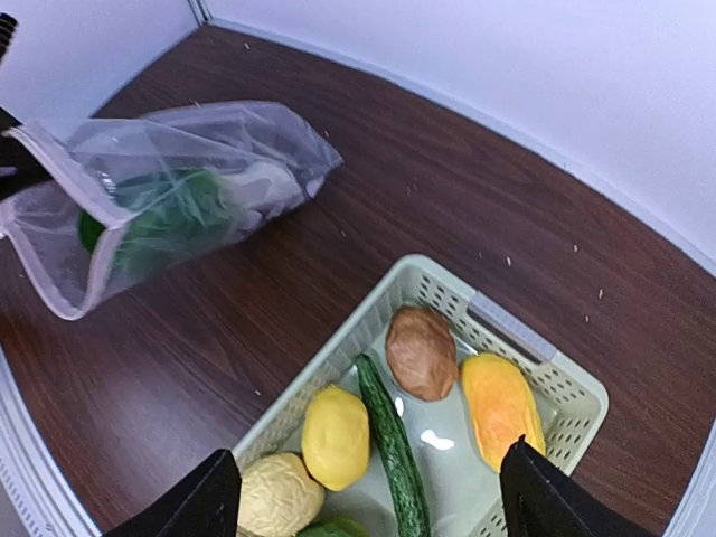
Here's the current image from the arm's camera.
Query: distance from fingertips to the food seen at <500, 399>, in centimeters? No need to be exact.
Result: 22 cm
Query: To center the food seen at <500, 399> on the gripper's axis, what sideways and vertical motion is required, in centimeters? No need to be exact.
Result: right: 11 cm, then down: 12 cm
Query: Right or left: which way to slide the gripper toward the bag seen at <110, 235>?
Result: left
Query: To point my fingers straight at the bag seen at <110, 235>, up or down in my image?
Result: up
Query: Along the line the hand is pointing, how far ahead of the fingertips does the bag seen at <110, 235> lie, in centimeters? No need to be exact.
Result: 10 cm
